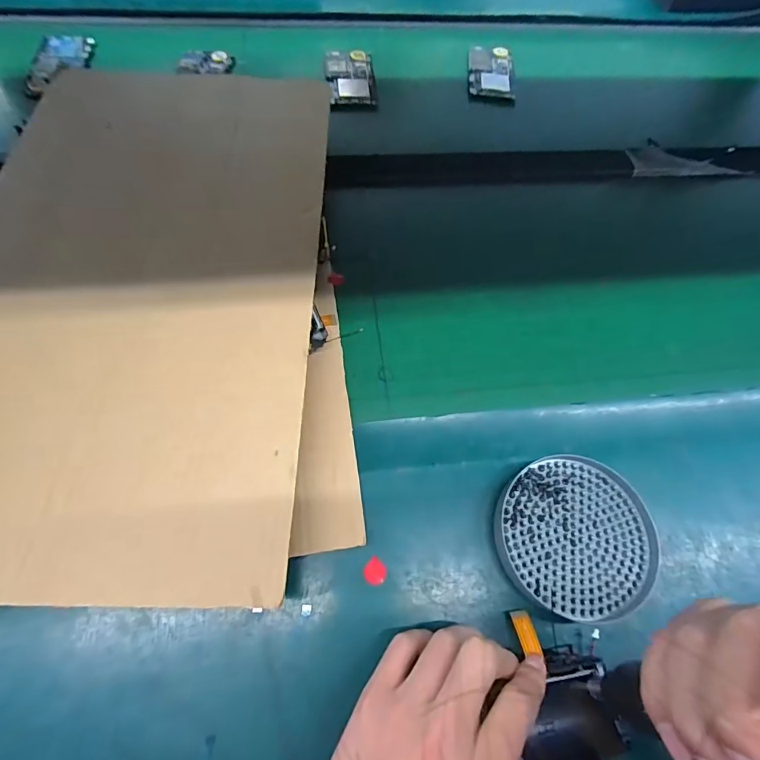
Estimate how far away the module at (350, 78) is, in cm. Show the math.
Edge pixels: (350, 50), (350, 106)
Physical span ≈ 7.5 cm
Span in the image = 106 − 50 = 56 px
Focal length ≈ 430 px
Distance from the camera = focal length × physical span ÷ span in the image = 430 × 7.5 ÷ 56 = 57.6 cm
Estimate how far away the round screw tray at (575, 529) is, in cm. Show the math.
Edge pixels: (575, 455), (576, 623)
Physical span ≈ 12.6 cm
Span in the image = √((576 − 575)² + (623 − 455)²) = 168 px
Distance from the camera = focal length × physical span ÷ span in the image = 430 × 12.6 ÷ 168 = 32.2 cm
